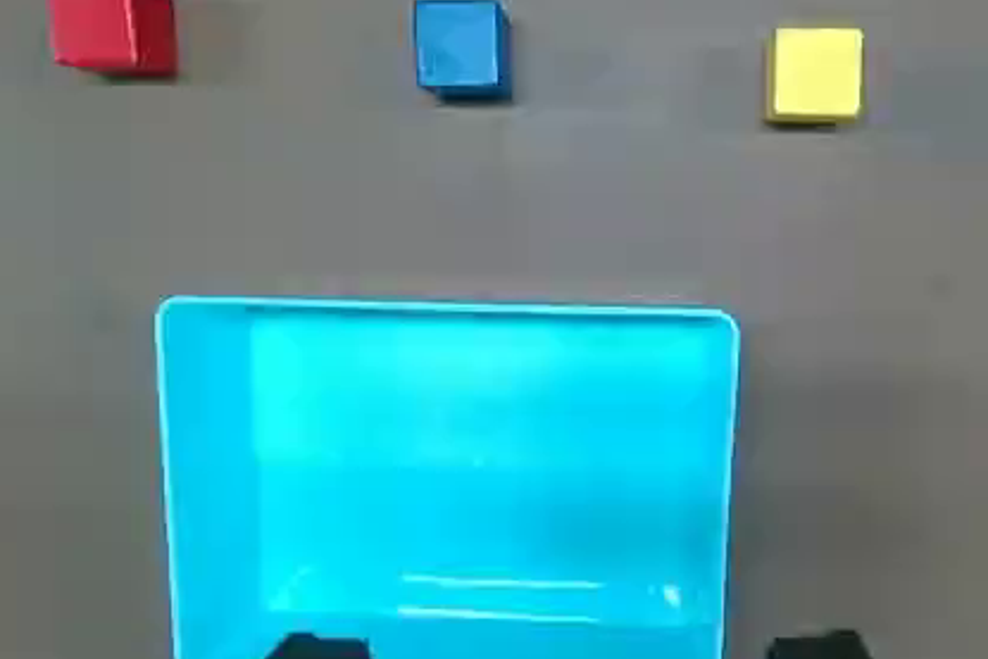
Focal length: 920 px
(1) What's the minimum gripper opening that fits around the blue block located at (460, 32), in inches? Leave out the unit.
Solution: 2
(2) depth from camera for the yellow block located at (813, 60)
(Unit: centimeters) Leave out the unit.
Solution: 53
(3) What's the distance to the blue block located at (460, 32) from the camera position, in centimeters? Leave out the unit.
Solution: 52
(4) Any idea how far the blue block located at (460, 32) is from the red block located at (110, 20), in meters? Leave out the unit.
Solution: 0.20
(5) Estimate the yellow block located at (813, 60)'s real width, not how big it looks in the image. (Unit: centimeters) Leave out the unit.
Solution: 5
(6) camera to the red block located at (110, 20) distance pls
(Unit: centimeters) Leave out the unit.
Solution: 53
